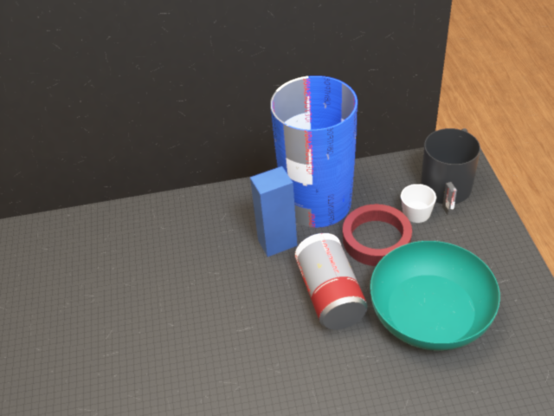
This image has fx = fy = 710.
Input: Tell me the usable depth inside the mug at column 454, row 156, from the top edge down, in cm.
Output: 8.3
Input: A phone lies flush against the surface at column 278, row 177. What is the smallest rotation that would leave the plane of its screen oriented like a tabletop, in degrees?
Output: 0
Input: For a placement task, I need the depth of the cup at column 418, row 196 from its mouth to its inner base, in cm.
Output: 3.2
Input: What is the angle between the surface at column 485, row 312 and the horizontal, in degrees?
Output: 46
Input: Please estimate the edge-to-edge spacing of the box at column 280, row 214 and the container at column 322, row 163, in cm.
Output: 1.5
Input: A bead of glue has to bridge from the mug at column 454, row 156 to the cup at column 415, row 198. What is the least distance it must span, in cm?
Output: 1.0
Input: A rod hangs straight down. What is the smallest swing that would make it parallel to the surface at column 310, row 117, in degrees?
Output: 1
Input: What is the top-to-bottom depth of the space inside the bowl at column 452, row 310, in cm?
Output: 4.3
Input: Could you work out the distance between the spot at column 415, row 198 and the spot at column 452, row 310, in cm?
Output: 20.8
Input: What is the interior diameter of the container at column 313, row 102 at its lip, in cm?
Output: 11.4
